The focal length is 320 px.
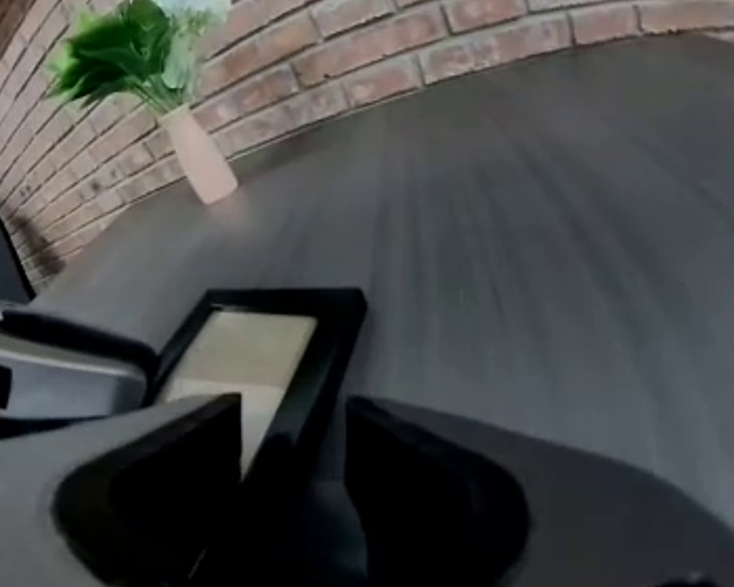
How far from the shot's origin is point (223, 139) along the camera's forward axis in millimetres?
510

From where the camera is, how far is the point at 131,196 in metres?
0.620

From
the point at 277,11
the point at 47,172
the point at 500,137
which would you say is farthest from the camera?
the point at 47,172

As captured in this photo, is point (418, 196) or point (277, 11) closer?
point (418, 196)

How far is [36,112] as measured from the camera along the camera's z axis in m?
0.443

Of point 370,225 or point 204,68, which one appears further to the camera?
point 204,68

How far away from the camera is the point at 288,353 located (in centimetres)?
15.1

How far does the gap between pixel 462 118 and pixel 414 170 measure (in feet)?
0.363

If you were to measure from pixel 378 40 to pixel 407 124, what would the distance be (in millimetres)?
178

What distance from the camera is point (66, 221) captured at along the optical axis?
0.708 metres

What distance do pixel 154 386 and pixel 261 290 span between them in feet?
0.284

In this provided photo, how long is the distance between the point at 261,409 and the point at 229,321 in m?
0.068

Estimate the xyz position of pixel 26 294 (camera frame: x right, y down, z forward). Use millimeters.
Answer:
(-1135, 49, 707)

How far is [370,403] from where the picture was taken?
9.6 centimetres

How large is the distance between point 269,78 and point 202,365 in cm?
48.0

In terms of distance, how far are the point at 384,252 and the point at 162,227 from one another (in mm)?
375

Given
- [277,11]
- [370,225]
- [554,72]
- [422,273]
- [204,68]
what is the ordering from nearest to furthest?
[422,273] < [370,225] < [554,72] < [277,11] < [204,68]

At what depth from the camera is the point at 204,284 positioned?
241 millimetres

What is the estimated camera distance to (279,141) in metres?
0.499

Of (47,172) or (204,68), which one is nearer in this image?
(204,68)

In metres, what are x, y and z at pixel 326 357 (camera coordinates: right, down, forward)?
(-0.018, 0.029, 0.140)

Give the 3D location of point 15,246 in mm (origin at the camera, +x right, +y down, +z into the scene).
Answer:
(-1492, -150, 850)

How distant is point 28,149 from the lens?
520mm
